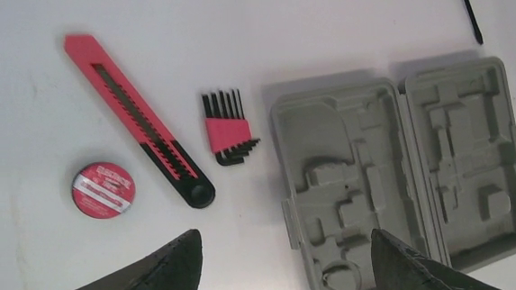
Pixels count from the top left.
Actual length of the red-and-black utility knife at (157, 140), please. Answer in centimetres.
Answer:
15.8cm.
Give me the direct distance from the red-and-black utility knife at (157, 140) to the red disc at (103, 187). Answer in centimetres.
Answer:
5.2cm.
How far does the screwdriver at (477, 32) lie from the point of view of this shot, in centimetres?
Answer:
36.9cm.
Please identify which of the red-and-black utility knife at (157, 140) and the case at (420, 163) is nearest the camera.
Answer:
The red-and-black utility knife.
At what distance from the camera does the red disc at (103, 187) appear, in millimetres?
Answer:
259mm.
